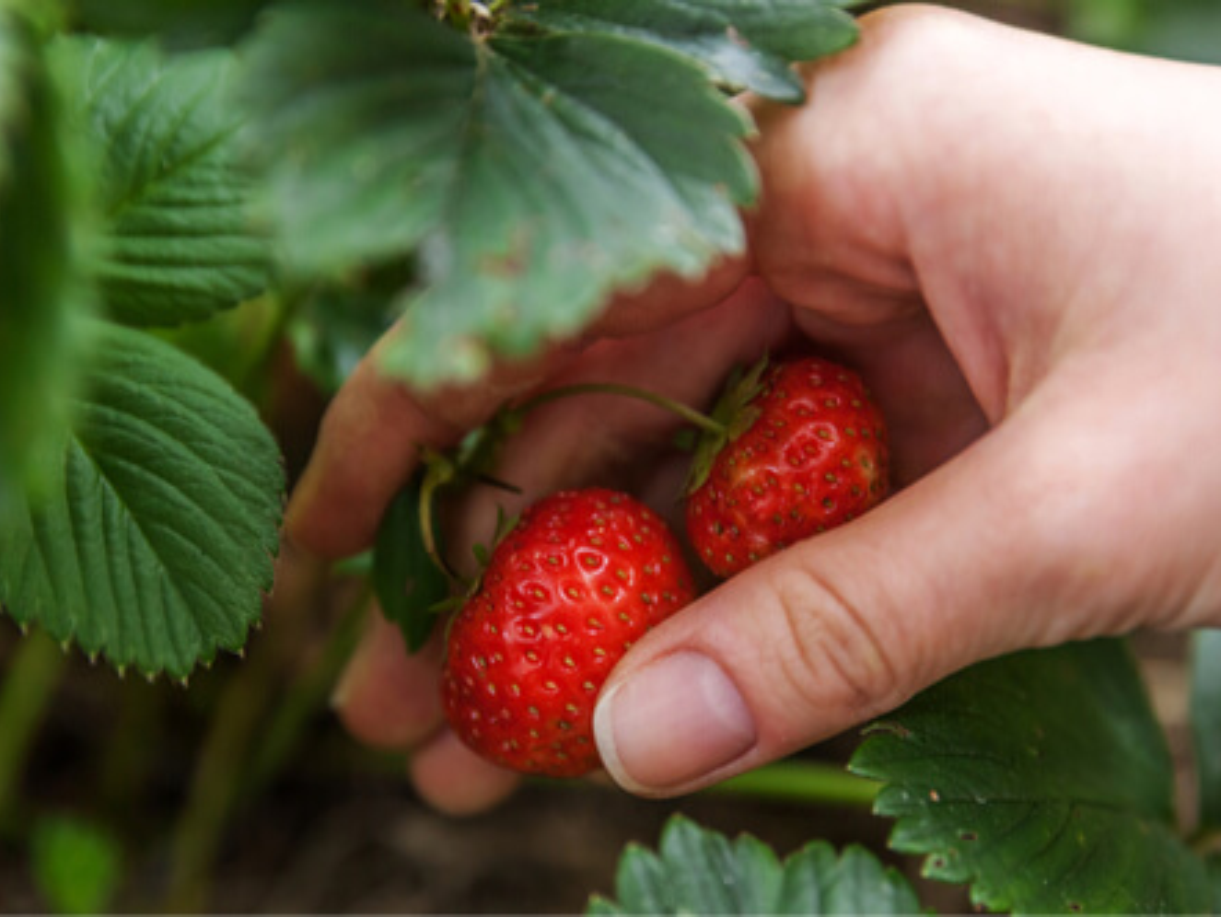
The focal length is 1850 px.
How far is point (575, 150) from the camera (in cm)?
18.5
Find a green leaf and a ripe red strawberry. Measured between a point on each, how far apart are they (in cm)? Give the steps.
Green leaf: at (145, 517), depth ≈ 22.5 cm
Ripe red strawberry: at (556, 628), depth ≈ 22.5 cm
Difference across the image ≈ 5.2 cm
Depth difference = 22.5 - 22.5 = 0.0 cm
Straight-line distance = √(difference across the image² + depth difference²) = √(5.2² + 0.0²) = 5.2 cm
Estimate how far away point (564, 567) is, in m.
0.23
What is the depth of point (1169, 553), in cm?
20.3
